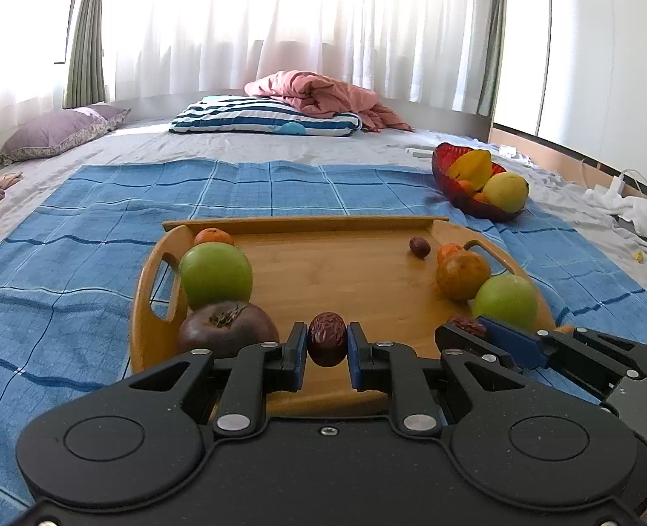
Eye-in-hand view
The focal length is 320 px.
What is the direct line distance between the surface at (566, 426) and the surface at (408, 238)?
a: 65 mm
b: 115 mm
c: 358 mm
d: 203 mm
c: 358 mm
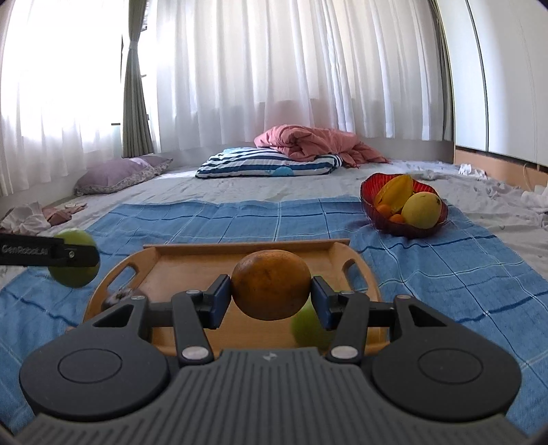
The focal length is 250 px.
What is the direct line distance between the surface at (117, 163) and the surface at (192, 247)?
a: 1276 mm
b: 2355 mm
c: 692 mm
a: 1276 mm
